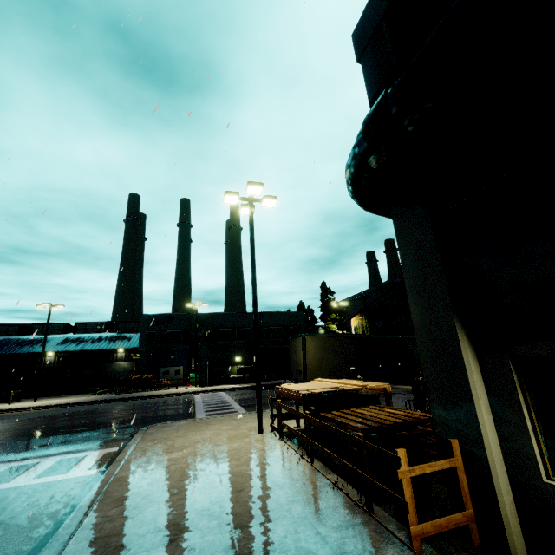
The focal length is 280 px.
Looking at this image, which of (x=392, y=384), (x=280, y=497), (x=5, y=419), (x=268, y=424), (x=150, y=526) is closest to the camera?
(x=150, y=526)

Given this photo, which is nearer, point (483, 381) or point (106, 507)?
point (483, 381)

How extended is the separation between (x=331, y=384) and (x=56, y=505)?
757cm

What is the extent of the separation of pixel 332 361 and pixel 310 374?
5.51 ft

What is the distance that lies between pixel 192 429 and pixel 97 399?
20891 mm

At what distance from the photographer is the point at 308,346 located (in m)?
16.8

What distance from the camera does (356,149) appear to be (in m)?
5.39

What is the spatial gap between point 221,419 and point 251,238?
342 inches

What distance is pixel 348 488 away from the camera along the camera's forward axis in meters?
5.60

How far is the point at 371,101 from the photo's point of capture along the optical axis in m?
6.72

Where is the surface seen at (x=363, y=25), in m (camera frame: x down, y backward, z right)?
(-6.38, -7.02, 2.18)

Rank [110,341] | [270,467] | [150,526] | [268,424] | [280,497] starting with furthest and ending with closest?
[110,341] > [268,424] > [270,467] > [280,497] > [150,526]

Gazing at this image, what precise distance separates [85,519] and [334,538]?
14.9 feet

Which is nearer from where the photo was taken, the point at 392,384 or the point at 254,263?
the point at 254,263

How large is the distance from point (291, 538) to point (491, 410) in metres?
3.54

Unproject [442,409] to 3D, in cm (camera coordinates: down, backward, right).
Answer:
(222, -466, 277)

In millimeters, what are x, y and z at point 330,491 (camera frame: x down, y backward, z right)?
(4267, -5539, 1065)

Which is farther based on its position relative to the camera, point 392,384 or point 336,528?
point 392,384

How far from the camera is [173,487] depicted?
6184 mm

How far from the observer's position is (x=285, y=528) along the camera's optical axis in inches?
174

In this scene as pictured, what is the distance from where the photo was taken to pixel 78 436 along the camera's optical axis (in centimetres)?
1291

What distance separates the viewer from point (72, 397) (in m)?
31.8

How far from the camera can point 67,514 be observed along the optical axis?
225 inches
